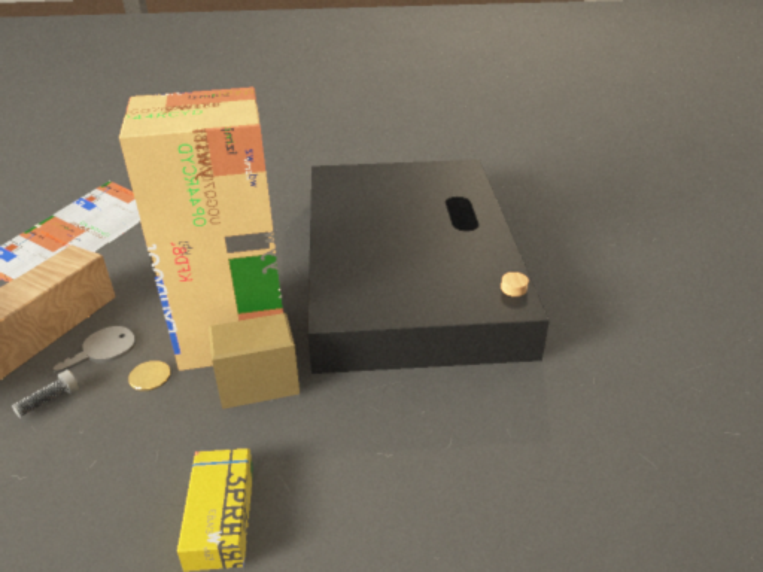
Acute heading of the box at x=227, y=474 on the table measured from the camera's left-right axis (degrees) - 86 degrees
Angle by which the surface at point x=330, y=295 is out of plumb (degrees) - 90 degrees
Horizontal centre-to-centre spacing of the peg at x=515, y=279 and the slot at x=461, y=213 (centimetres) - 8.9 cm
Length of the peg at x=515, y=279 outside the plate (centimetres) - 0.6 cm
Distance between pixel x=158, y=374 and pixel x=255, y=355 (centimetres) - 7.2 cm
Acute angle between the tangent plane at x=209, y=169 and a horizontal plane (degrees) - 90 degrees
